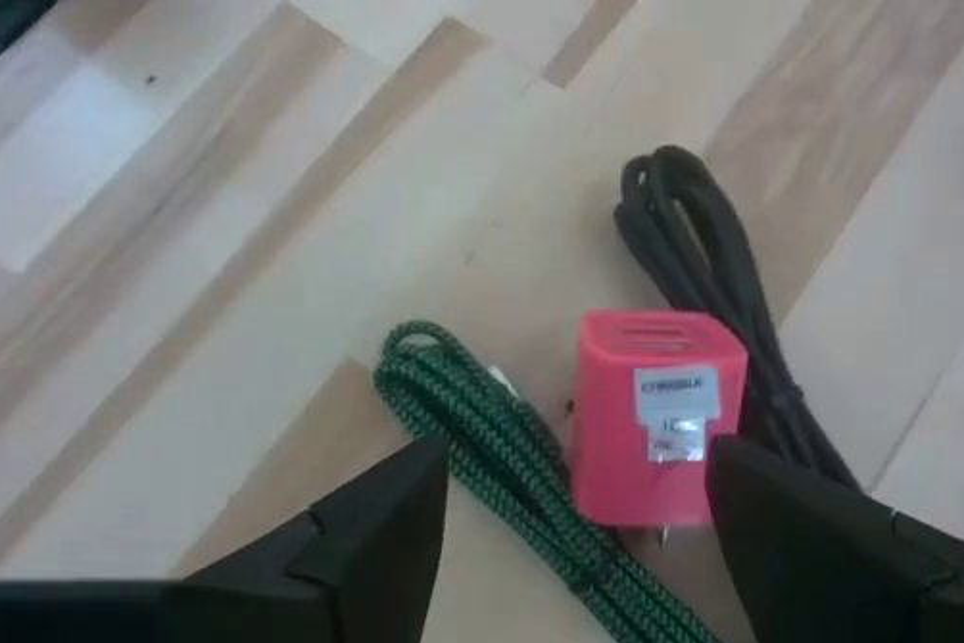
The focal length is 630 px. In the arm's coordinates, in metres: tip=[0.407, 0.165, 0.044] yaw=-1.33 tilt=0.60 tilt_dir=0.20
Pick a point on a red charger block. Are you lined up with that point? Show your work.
Red charger block: at (659, 442)
Spot straight below the gripper: (565, 465)
Gap right in the image: about 0.017 m
Gap up in the image: about 0.004 m
Image right, in the arm's axes = (cos(yaw), sin(yaw)) = (cos(-1.33), sin(-1.33)) = (0.238, -0.971)
Image up, in the arm's axes = (-sin(yaw), cos(yaw)) = (0.971, 0.238)
Move = gap right * image right + gap up * image up = 0.017 * (0.238, -0.971) + 0.004 * (0.971, 0.238) = (0.008, -0.016) m
New position = tip + move = (0.407, 0.165) + (0.008, -0.016) = (0.415, 0.149) m
Distance to move = sqrt(0.008^2 + (-0.016)^2) = 0.018 m
Lined up (within 0.02 m)? 0.018 < 0.02, so yes
